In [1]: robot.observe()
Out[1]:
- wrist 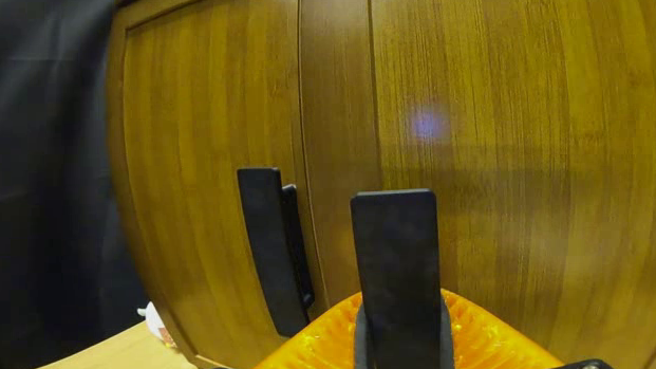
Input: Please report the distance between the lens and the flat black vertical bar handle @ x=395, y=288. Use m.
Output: 0.131
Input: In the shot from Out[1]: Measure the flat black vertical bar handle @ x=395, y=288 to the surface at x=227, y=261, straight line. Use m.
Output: 0.222
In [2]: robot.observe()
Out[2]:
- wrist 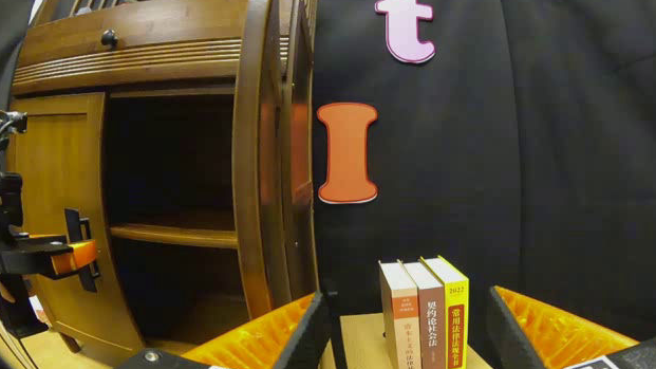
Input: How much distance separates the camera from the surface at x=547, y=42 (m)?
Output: 0.814
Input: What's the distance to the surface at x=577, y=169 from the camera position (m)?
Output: 0.735
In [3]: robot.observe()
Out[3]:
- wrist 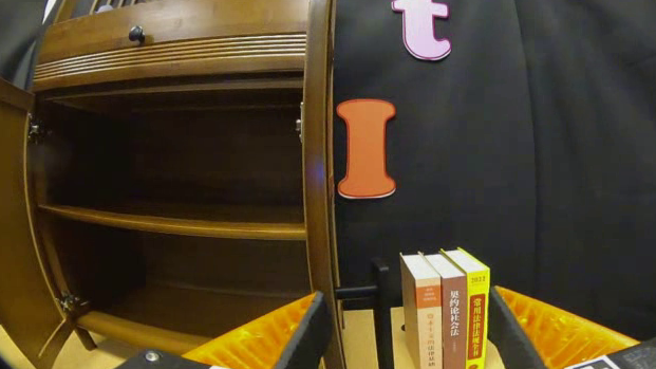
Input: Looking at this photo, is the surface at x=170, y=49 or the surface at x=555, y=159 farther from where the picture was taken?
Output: surface at x=555, y=159
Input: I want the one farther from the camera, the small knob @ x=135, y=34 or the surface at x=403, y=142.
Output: surface at x=403, y=142
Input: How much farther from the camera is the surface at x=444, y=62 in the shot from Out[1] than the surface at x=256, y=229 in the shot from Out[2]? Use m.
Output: 0.039
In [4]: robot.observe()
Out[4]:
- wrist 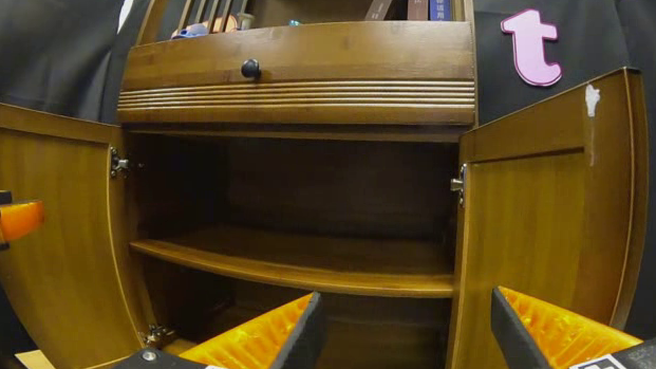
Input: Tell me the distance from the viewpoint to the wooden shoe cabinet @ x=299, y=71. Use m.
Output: 0.402
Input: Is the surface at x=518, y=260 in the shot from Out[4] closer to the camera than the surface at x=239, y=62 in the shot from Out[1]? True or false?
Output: true
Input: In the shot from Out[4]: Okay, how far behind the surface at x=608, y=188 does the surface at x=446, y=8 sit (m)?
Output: 0.441
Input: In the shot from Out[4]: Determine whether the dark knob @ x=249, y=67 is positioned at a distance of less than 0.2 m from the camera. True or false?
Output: false
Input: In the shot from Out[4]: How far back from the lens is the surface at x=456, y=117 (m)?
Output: 0.354
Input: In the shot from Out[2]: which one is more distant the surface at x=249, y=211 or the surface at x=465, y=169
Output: surface at x=465, y=169
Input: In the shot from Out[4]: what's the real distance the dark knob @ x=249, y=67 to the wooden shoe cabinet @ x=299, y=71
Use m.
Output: 0.066
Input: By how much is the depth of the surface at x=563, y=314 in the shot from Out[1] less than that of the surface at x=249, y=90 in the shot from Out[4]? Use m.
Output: 0.219
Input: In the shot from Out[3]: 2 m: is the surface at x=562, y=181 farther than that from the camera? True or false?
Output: false
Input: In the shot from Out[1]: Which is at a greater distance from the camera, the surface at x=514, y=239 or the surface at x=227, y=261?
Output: surface at x=227, y=261
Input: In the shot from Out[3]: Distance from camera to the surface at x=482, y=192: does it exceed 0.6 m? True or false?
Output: true
